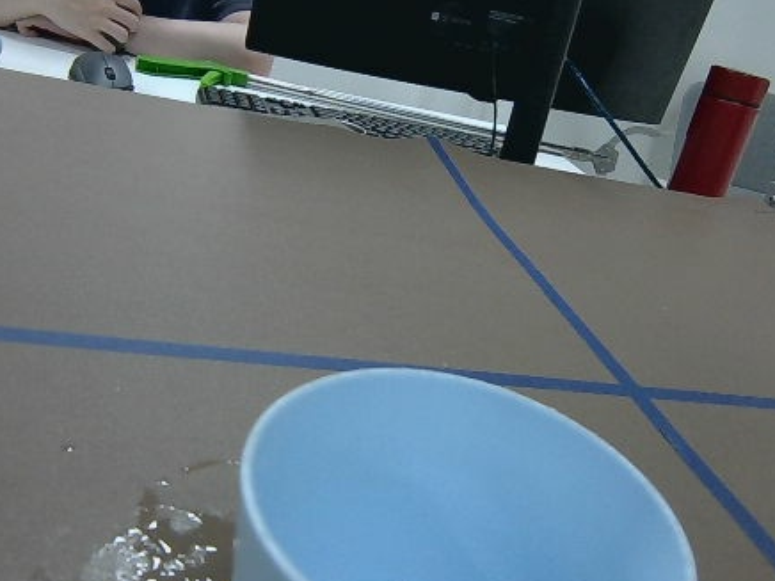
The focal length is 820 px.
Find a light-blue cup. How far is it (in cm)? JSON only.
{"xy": [445, 541], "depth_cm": 17.7}
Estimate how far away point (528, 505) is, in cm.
16.8
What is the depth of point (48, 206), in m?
0.41
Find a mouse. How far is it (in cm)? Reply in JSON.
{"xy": [102, 70], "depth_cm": 101.6}
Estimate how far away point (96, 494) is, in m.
0.24
